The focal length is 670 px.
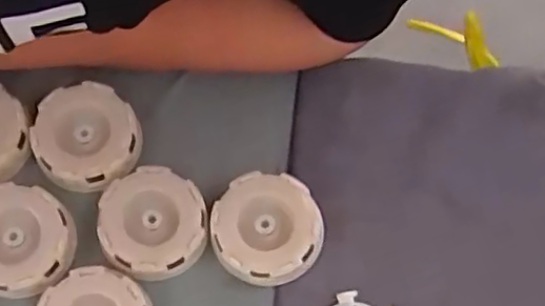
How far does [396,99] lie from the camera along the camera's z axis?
424 mm

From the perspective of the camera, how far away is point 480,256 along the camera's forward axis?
1.344ft

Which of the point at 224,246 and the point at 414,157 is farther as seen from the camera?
the point at 414,157

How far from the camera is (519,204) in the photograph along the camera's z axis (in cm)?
42.5

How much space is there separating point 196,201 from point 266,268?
0.179 feet

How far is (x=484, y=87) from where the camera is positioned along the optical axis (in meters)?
0.431

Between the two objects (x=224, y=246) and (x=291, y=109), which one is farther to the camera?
(x=291, y=109)

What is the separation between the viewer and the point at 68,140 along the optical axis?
1.246ft

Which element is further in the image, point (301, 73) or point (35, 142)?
point (301, 73)

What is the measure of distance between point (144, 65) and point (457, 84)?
195 mm

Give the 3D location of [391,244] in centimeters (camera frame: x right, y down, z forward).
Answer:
(7.0, 5.4, 39.3)

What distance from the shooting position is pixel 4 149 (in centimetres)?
37.3

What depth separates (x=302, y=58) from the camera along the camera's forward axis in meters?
0.412

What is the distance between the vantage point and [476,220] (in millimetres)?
418

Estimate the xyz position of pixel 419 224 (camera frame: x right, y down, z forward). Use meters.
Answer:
(0.087, 0.043, 0.404)

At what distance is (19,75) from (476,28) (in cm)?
29.8

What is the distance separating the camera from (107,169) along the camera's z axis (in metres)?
0.376

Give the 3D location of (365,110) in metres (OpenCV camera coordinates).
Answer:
(0.057, -0.026, 0.419)

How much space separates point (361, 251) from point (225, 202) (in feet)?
0.273

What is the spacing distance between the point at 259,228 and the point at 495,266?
5.83 inches

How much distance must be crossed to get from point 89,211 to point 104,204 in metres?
0.027
